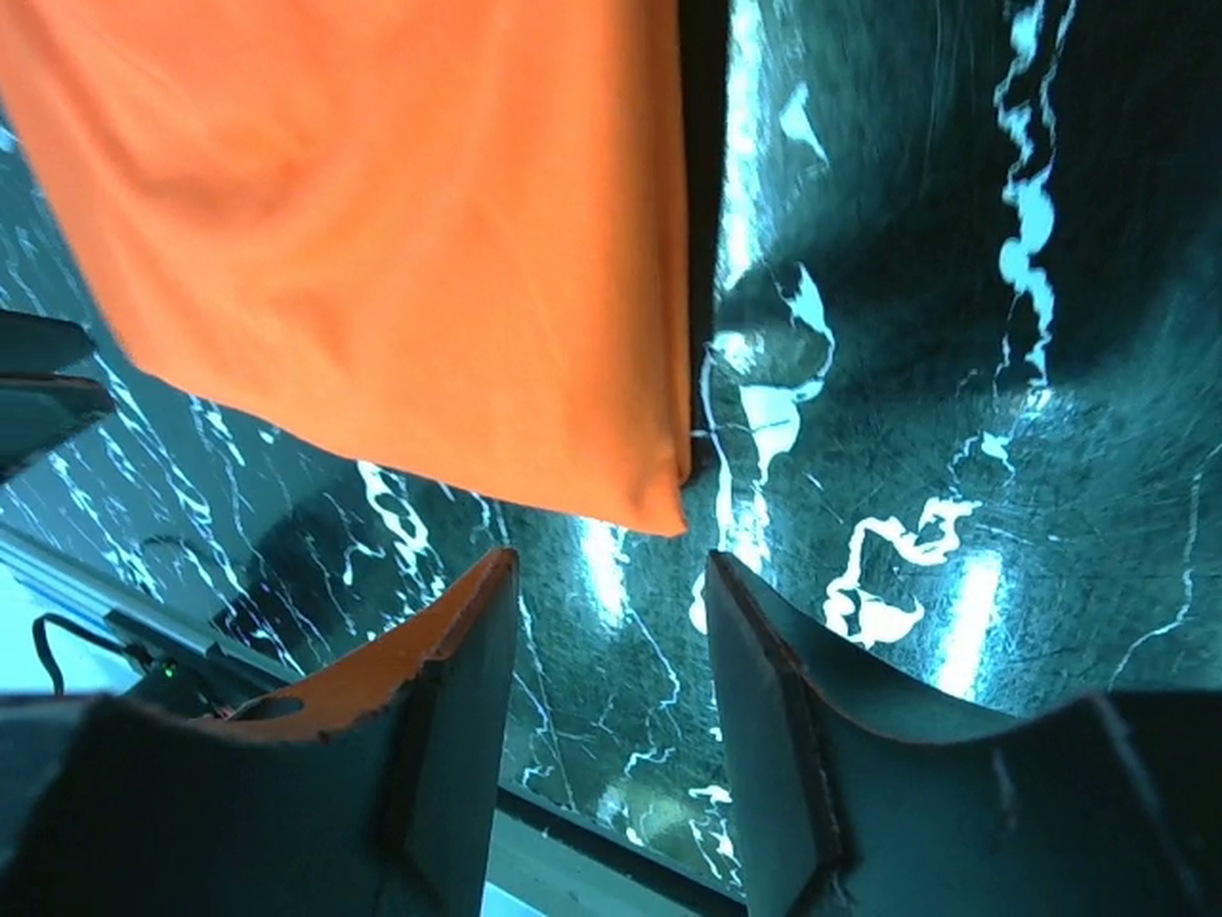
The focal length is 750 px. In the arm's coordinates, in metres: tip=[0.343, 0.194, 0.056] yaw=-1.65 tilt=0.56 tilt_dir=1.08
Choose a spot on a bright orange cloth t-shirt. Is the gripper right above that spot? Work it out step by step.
Bright orange cloth t-shirt: pixel (384, 228)
Spot straight below the gripper: (706, 444)
Error right in the image ≈ -0.071 m
Error up in the image ≈ 0.049 m
Image right, in the arm's axes = (cos(yaw), sin(yaw)) = (cos(-1.65), sin(-1.65)) = (-0.079, -0.997)
Image up, in the arm's axes = (-sin(yaw), cos(yaw)) = (0.997, -0.079)
Move = error right × image right + error up × image up = -0.071 × (-0.079, -0.997) + 0.049 × (0.997, -0.079) = (0.054, 0.067) m
New position = tip + move = (0.343, 0.194) + (0.054, 0.067) = (0.397, 0.261) m
Length of the move = √(0.054² + 0.067²) = 0.086 m
Lined up (within 0.02 m)? 0.086 ≥ 0.02, so no
